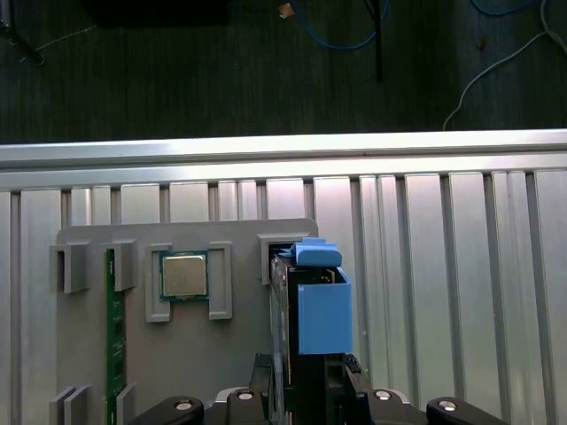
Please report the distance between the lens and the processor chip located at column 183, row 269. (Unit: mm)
Somewhere near 262 mm.
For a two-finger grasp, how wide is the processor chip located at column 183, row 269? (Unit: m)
The processor chip located at column 183, row 269: about 0.034 m.
